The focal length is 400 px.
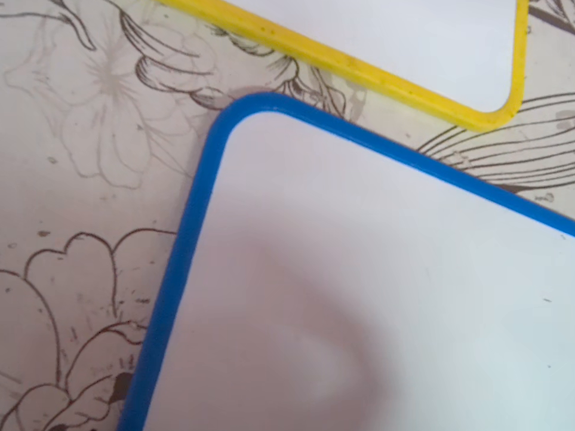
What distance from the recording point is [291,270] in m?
0.113

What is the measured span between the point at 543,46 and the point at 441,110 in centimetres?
6.3

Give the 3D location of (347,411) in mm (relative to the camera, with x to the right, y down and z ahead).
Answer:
(17, 52, 111)

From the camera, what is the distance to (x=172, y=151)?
0.110 m

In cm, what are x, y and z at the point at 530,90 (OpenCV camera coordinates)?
(9.2, -4.4, 15.6)

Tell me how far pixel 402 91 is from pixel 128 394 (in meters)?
0.116

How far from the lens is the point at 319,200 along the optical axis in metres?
0.120

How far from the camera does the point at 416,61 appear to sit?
0.456ft

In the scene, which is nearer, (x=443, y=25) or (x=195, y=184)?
(x=195, y=184)

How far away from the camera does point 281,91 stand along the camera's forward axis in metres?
0.124

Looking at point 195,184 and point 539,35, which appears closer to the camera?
point 195,184

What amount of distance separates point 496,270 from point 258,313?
3.26 inches

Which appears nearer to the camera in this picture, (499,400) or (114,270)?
(114,270)

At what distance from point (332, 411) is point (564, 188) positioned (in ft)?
0.385

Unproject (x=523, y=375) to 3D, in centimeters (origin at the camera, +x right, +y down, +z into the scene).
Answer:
(7.7, 4.9, 13.0)

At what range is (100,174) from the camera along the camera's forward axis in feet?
0.339

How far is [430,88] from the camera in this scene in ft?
0.454

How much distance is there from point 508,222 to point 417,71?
2.29 inches

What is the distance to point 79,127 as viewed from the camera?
10.4cm

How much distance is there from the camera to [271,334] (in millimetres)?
108

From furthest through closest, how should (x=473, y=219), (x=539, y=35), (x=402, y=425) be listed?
(x=539, y=35)
(x=473, y=219)
(x=402, y=425)

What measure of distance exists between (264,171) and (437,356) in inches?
2.94

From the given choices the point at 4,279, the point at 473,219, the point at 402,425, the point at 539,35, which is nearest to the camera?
the point at 4,279
